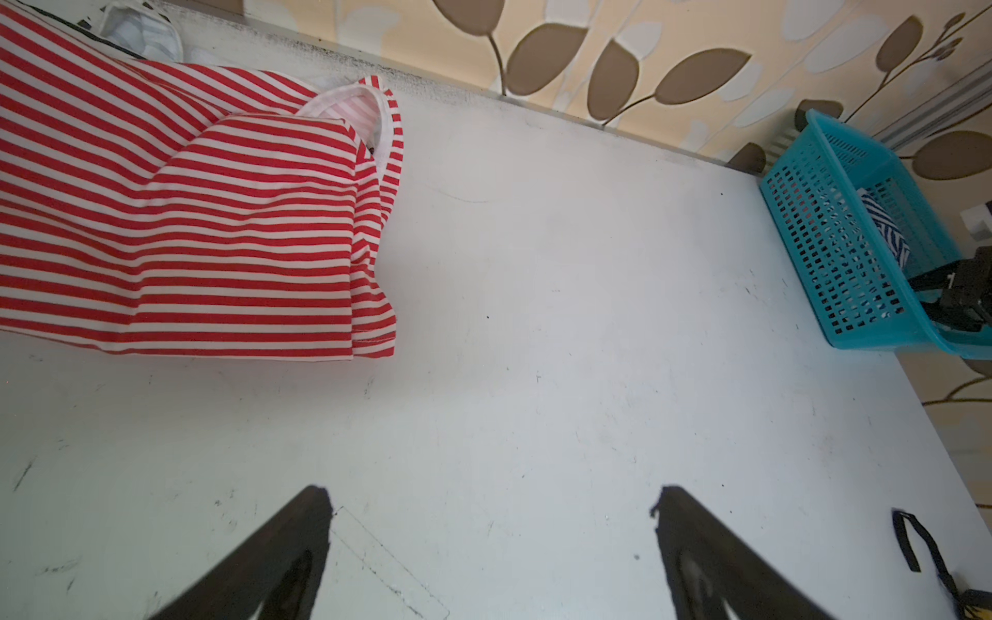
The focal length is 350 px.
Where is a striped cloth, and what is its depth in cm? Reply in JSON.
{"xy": [198, 190], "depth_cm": 20.9}
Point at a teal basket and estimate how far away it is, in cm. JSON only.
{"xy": [863, 298], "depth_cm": 44.5}
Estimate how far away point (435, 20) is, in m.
0.361
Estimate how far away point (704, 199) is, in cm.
50.2
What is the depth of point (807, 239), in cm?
51.1
